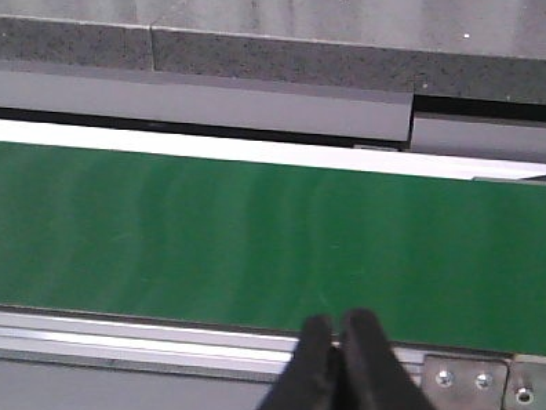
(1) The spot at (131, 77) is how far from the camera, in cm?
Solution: 59.6 cm
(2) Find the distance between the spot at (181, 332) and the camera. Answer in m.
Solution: 0.290 m
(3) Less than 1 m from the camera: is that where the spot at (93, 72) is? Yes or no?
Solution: yes
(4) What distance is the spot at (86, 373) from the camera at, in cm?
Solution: 36.8 cm
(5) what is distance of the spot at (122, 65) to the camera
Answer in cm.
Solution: 58.0 cm
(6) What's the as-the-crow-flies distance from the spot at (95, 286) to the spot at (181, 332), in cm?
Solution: 4.8 cm
